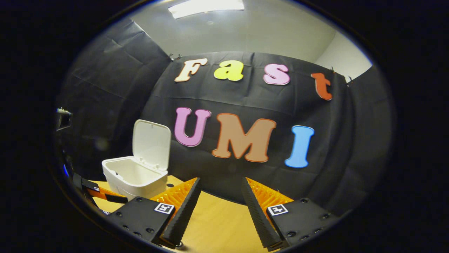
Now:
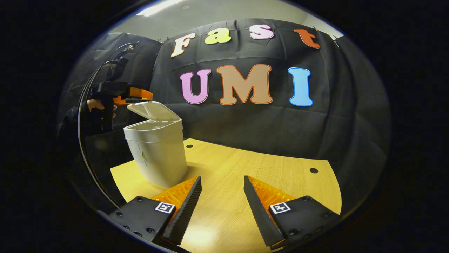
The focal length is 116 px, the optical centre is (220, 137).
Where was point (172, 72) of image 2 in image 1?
[170, 100]
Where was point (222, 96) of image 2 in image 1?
[216, 147]
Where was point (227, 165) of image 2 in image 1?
[206, 220]
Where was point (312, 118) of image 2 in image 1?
[302, 179]
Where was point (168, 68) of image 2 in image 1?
[168, 94]
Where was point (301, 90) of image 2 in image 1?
[299, 151]
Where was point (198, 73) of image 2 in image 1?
[197, 112]
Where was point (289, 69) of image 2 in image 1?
[294, 127]
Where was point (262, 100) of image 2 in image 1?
[257, 159]
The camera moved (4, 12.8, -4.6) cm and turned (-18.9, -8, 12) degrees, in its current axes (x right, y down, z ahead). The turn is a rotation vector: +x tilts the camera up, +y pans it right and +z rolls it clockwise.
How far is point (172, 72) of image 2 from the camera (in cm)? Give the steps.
Same point in image 1: (170, 100)
Lens distortion: too large to triangulate
Depth by eye ≈ 79.5 cm
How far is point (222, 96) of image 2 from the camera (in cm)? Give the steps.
Same point in image 1: (216, 147)
Lens distortion: too large to triangulate
Depth by eye ≈ 71.8 cm
